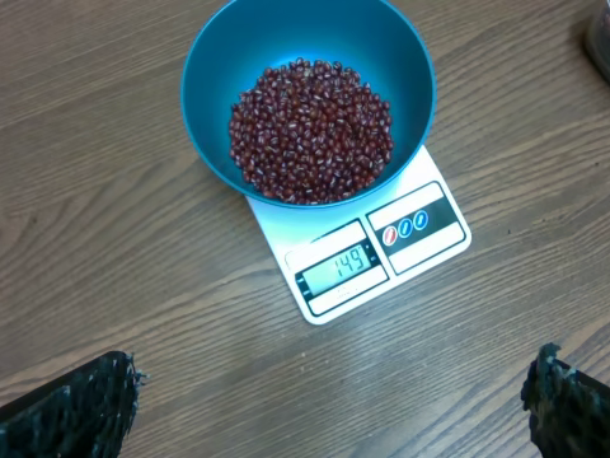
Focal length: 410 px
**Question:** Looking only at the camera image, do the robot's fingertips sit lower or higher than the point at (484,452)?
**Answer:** higher

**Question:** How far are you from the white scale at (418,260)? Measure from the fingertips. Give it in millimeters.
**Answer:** about 250 millimeters

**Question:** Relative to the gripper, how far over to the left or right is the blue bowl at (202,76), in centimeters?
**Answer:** left: 9.4 centimeters

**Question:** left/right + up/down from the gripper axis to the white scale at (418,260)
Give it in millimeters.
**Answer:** right: 66 millimeters, down: 98 millimeters

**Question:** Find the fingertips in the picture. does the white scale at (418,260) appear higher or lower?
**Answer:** higher

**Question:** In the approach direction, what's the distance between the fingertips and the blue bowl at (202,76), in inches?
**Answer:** about 9.3 inches

